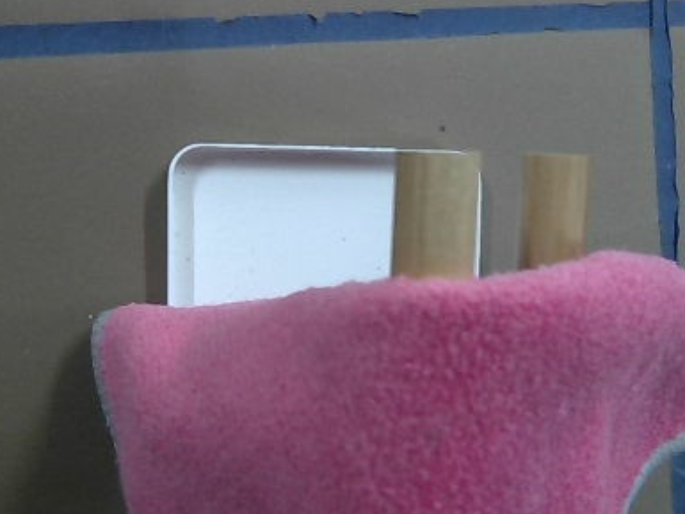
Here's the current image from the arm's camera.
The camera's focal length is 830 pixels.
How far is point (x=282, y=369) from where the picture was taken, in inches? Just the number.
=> 6.4
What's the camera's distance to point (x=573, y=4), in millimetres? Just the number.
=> 299
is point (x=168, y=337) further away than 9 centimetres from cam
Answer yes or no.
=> Yes
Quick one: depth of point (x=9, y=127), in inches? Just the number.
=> 9.8
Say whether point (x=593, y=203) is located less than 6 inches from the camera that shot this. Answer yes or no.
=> No
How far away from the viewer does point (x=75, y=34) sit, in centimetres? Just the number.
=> 25.2
